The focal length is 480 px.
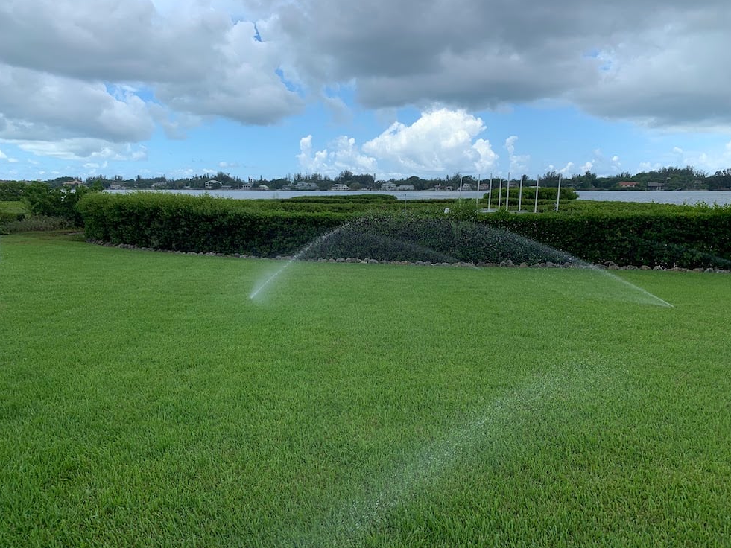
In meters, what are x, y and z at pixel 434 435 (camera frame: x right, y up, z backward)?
(0.40, -0.94, -2.80)

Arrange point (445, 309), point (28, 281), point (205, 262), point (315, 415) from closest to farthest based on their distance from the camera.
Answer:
point (315, 415) < point (445, 309) < point (28, 281) < point (205, 262)

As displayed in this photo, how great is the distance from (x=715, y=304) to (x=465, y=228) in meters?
4.89

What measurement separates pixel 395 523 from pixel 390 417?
3.07ft

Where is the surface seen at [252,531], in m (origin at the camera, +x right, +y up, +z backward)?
(-0.48, -1.09, -2.05)

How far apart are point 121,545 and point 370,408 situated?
5.11 feet

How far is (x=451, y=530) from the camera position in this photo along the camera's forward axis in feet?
6.68

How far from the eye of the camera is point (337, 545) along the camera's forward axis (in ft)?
6.49

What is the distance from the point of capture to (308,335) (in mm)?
4752

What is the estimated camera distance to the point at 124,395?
331cm

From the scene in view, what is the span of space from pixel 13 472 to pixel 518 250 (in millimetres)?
9383

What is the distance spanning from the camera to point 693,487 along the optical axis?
2.31 metres

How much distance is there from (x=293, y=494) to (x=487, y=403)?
4.97 feet

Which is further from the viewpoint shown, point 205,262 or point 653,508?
point 205,262

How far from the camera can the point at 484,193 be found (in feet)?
120

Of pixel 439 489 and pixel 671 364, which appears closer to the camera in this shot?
pixel 439 489

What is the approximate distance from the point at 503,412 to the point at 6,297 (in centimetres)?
641

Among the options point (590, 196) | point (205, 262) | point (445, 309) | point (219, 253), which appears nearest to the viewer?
point (445, 309)

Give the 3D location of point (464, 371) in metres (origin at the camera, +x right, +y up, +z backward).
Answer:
(0.78, -0.77, -3.79)

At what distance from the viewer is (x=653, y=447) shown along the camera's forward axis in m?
2.66

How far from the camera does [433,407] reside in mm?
3164

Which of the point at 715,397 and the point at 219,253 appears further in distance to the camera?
the point at 219,253

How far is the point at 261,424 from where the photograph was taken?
2.93 meters
